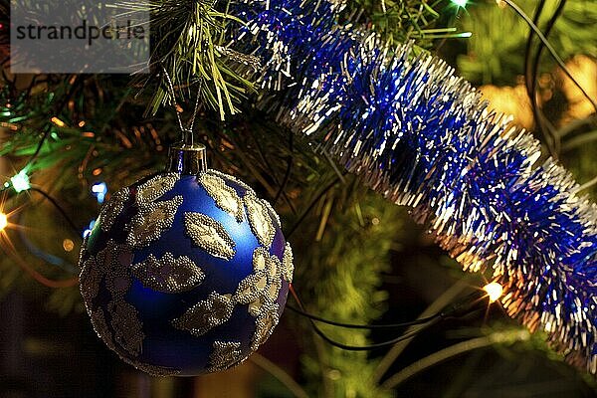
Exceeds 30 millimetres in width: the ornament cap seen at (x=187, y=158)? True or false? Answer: False
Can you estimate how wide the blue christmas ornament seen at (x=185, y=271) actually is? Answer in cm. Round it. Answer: Just about 8 centimetres.
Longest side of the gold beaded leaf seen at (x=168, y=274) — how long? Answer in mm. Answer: I make the gold beaded leaf seen at (x=168, y=274) about 26 millimetres.
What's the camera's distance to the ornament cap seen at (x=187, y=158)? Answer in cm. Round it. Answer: I'd say 47 centimetres.
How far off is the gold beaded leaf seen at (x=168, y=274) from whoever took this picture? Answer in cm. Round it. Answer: Roughly 44 centimetres from the viewpoint.
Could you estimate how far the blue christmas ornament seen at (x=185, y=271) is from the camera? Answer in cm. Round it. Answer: I'd say 44 centimetres.
